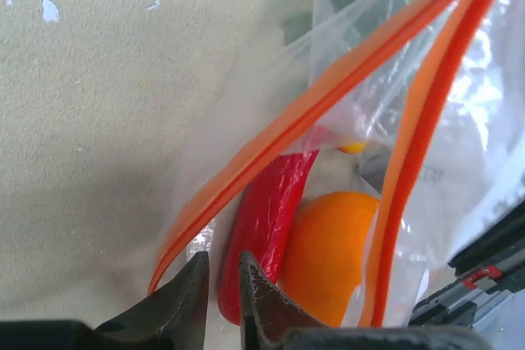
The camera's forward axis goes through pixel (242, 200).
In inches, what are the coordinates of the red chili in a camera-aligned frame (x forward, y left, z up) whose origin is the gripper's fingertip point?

1.2, -0.9, 1.0

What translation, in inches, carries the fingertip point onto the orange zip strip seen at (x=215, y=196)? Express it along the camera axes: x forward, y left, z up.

0.9, 0.2, 1.0

